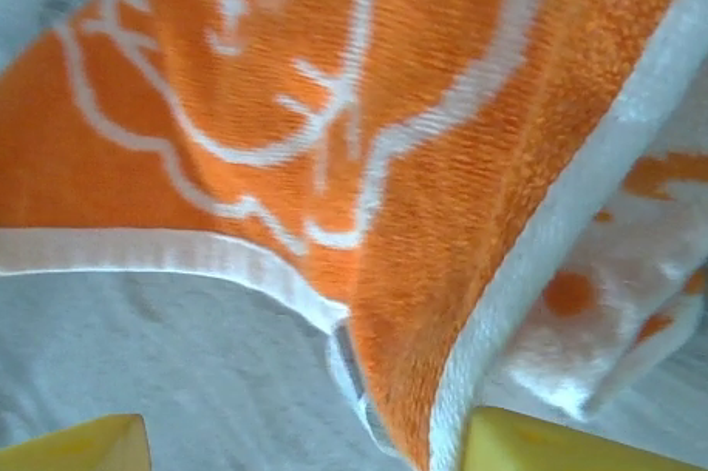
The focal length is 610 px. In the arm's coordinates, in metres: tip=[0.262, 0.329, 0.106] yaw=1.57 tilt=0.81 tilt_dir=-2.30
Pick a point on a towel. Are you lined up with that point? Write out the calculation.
Towel: at (450, 98)
Going straight down, the gripper lands at: (371, 410)
Gap right in the image ~ 0.011 m
Gap up in the image ~ 0.058 m
Image right, in the arm's axes = (cos(yaw), sin(yaw)) = (cos(1.57), sin(1.57)) = (0.001, 1.000)
Image up, in the arm's axes = (-sin(yaw), cos(yaw)) = (-1.000, 0.001)
Move = gap right * image right + gap up * image up = 0.011 * (0.001, 1.000) + 0.058 * (-1.000, 0.001) = (-0.058, 0.011) m
Goal = tip + move = (0.262, 0.329) + (-0.058, 0.011) = (0.204, 0.340) m
Distance to move = sqrt((-0.058)**2 + 0.011**2) = 0.059 m
Lined up (within 0.02 m)? 0.059 >= 0.02, so no
